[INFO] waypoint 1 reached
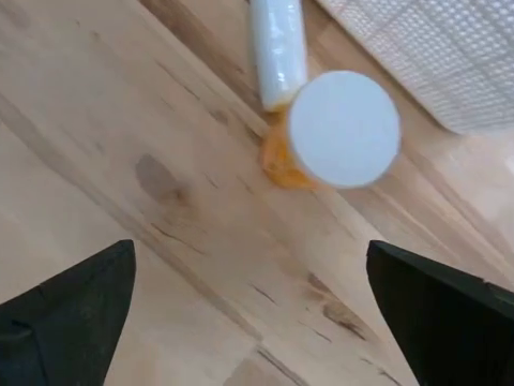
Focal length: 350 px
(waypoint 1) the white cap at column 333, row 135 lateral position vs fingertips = 3.1 cm to the right
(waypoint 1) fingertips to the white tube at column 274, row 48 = 11.8 cm
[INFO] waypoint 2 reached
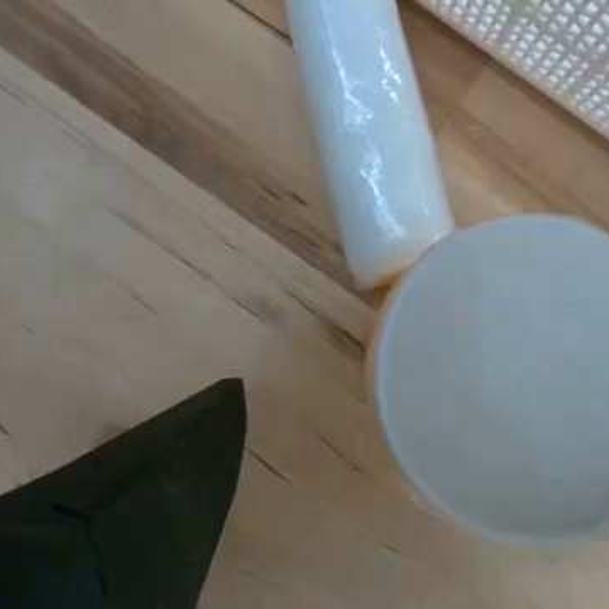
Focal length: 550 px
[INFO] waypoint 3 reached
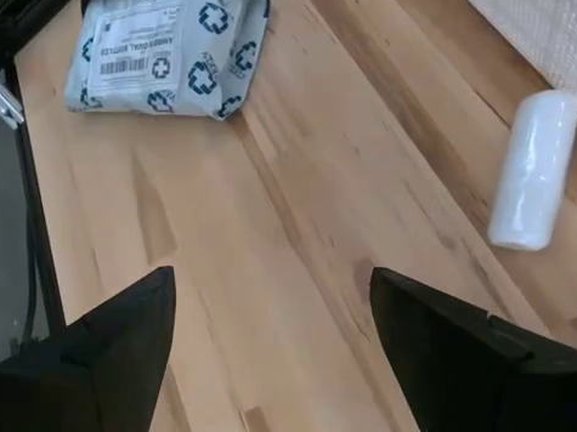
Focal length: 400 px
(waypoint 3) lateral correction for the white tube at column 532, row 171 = right
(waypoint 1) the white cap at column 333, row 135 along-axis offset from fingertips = 3.6 cm
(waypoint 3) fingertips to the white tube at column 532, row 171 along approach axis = 9.2 cm
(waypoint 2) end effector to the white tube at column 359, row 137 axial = 3.1 cm
